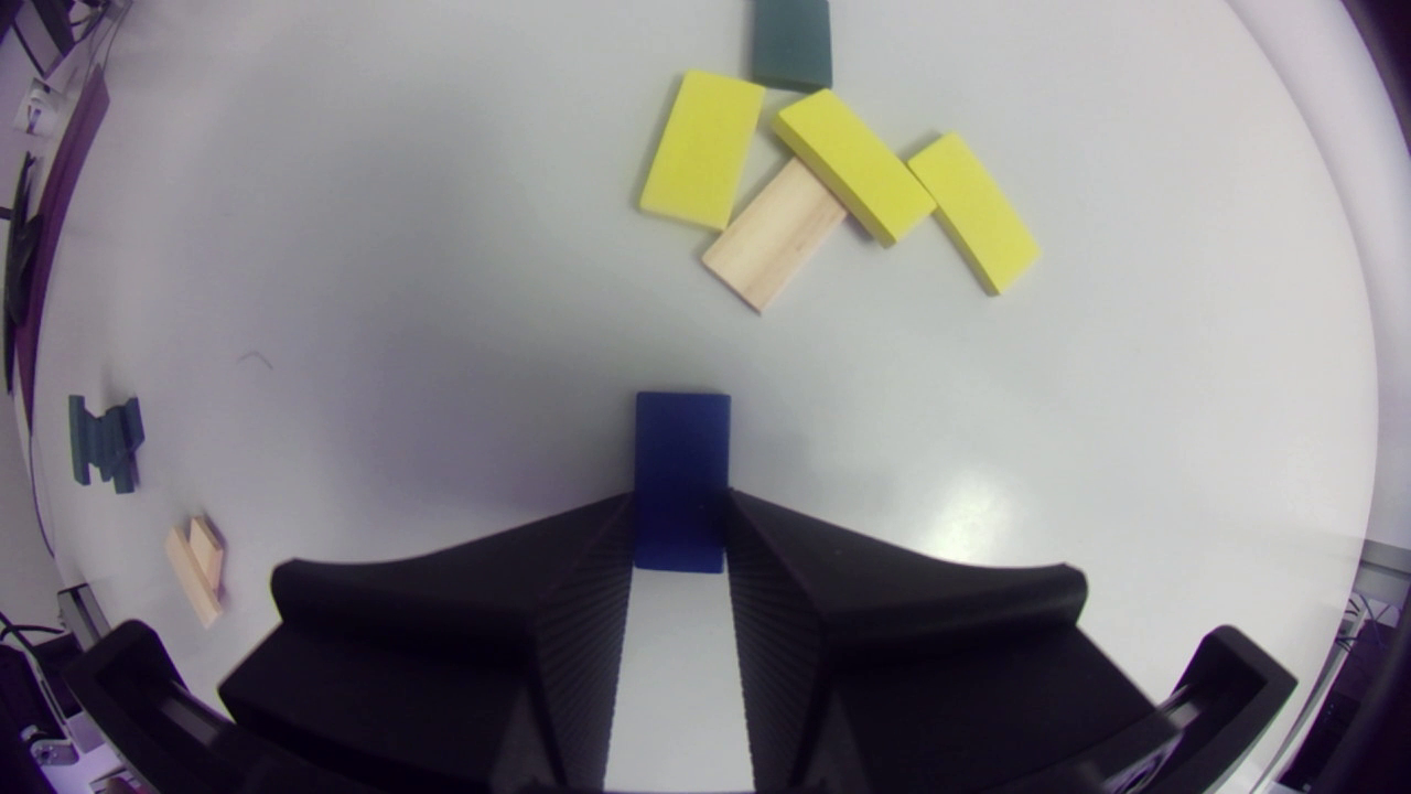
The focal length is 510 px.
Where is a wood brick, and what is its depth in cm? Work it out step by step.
Position in the image: (772, 236)
Edge pixels: (745, 207), (806, 262)
Size in the image = sqrt((806 - 745)^2 + (262 - 207)^2) = 82 px
Actual size: about 1.9 cm
Distance from the camera = focal length * actual size / size in the image = 510 * 1.9 / 82 = 11.8 cm
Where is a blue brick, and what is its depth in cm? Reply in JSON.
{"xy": [682, 441], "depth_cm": 12.4}
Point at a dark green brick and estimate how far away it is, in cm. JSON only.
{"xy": [793, 43], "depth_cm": 11.2}
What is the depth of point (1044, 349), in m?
0.12
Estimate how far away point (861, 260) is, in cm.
11.6
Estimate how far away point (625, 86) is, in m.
0.12
